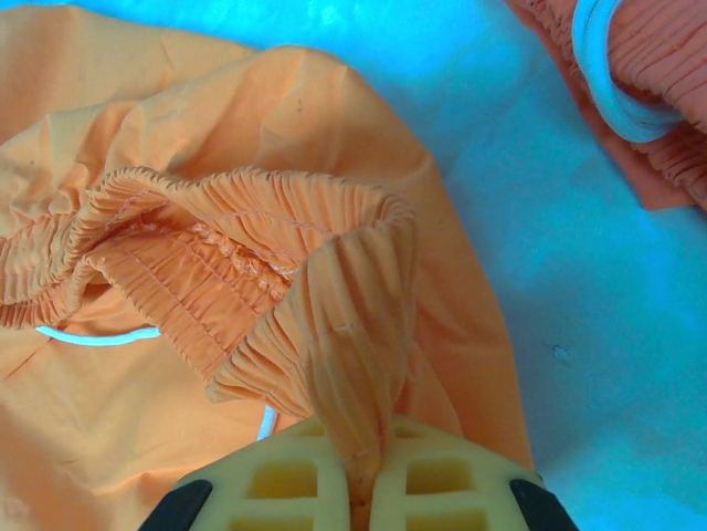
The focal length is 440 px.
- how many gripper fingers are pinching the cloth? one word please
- two
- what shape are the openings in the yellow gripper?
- roughly rectangular
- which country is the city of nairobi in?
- nairobi is in kenya.
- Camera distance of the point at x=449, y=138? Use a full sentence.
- The point at x=449, y=138 sits 0.167 metres from the camera.
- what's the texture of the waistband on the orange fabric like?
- gathered and ruffled
